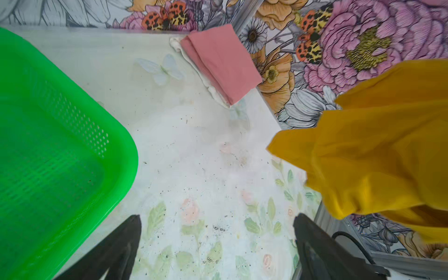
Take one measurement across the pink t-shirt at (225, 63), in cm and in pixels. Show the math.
Physical size ≈ 22.2 cm
Opposite edges: (203, 31), (246, 93)
Size in pixels = √((246 − 203)² + (93 − 31)²) = 75 px
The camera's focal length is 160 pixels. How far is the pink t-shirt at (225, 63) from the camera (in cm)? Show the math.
Depth = focal length × physical size ÷ size in pixels = 160 × 22.2 ÷ 75 = 47.4 cm
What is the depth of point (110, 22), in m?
0.388
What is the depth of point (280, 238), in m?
0.412
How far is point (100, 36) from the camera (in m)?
0.356
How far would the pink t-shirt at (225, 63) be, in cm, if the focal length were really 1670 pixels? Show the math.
Depth = focal length × physical size ÷ size in pixels = 1670 × 22.2 ÷ 75 = 494.3 cm
